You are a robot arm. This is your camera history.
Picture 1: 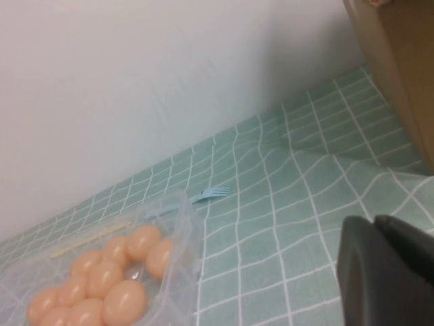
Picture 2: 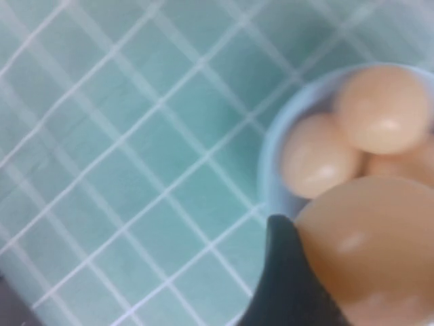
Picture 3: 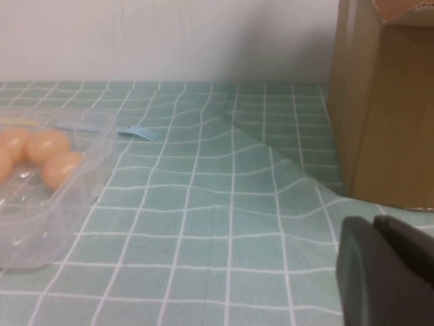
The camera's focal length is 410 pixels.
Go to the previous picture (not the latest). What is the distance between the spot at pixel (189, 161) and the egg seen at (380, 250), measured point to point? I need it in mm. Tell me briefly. About 190 millimeters, straight-line.
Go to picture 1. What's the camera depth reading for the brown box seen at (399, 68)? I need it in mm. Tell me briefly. 339 millimeters from the camera.
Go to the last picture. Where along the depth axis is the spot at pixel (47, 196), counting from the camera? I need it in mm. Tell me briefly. It's about 437 millimeters away.
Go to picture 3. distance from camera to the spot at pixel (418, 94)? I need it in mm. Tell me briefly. That's 336 millimeters.
